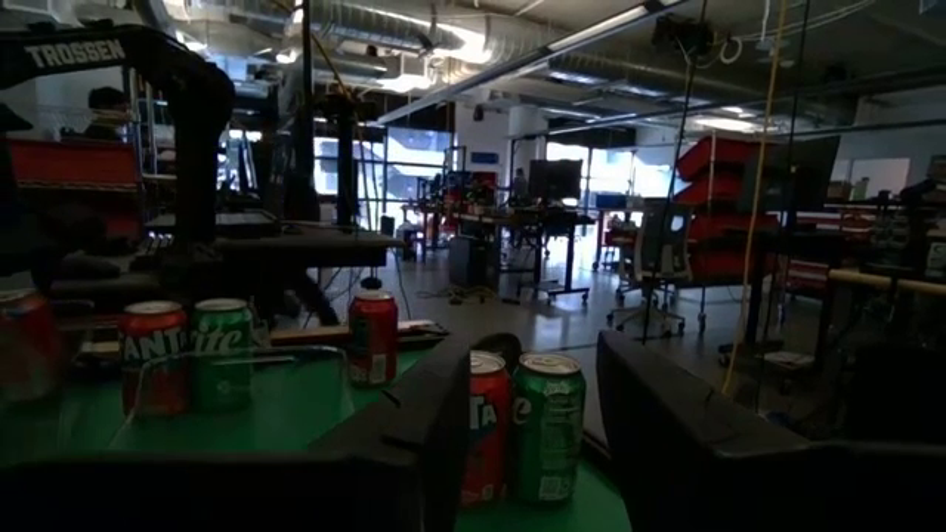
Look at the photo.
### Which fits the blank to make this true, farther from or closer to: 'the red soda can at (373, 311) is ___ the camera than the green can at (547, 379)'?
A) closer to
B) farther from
B

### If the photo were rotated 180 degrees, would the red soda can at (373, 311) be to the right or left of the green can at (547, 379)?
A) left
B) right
B

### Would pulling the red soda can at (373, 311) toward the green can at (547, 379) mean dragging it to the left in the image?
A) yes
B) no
B

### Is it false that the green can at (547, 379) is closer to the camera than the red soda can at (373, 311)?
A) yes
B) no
B

